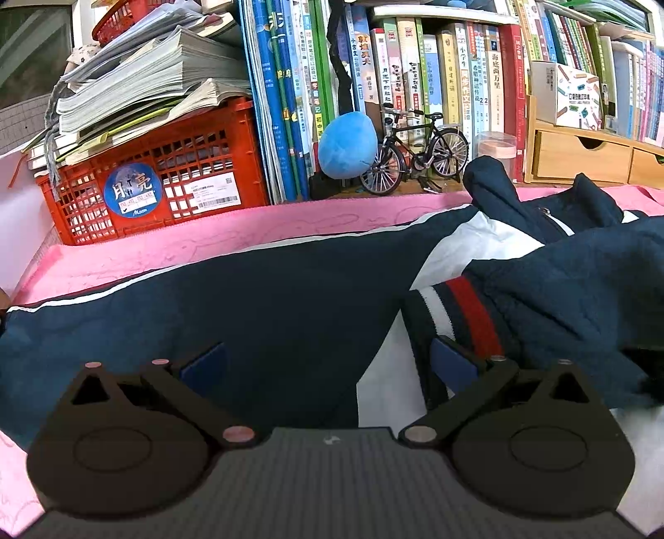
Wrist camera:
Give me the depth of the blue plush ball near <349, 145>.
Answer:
31.2cm.
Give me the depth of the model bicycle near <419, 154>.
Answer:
36.5cm.
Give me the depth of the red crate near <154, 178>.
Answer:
33.4cm.
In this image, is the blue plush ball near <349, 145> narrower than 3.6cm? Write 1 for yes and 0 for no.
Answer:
0
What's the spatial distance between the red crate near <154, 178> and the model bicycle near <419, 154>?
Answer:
33.9cm or so.
